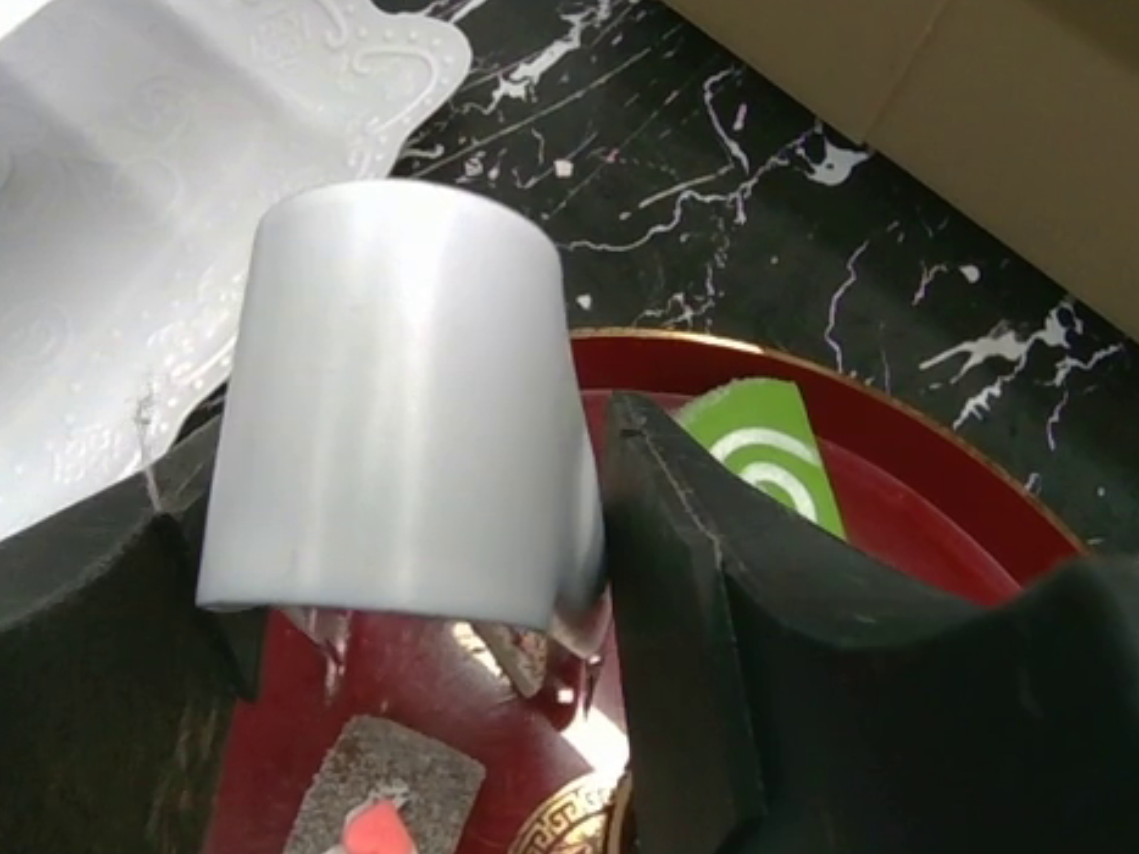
### For my lab report, what is the width of the white mug @ 406,498 in mm? Answer in a sentence.
The real-world width of the white mug @ 406,498 is close to 37 mm.

### Nearer to camera: the white mug @ 406,498, or the dark red tray @ 945,520? Answer in a sentence.
Between the white mug @ 406,498 and the dark red tray @ 945,520, the one closer to the camera is the white mug.

### Estimate how far the dark red tray @ 945,520 lies from the white mug @ 406,498 in the physical scene. Give it in mm. Answer in a sentence.
The actual distance between the white mug @ 406,498 and the dark red tray @ 945,520 is close to 250 mm.

